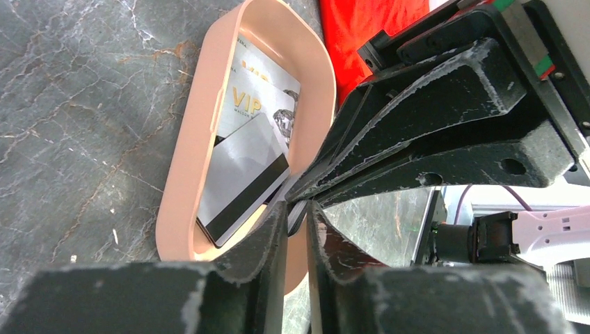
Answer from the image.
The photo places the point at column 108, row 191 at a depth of 0.15 meters.
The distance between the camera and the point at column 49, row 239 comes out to 0.13 meters.
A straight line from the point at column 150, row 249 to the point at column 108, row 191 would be 0.04 meters long.
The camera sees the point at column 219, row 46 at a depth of 0.17 meters.
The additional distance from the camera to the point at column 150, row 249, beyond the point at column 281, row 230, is 0.07 meters.
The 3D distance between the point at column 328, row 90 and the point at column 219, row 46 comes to 0.10 meters.
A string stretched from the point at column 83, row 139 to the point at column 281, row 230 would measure 0.11 meters.
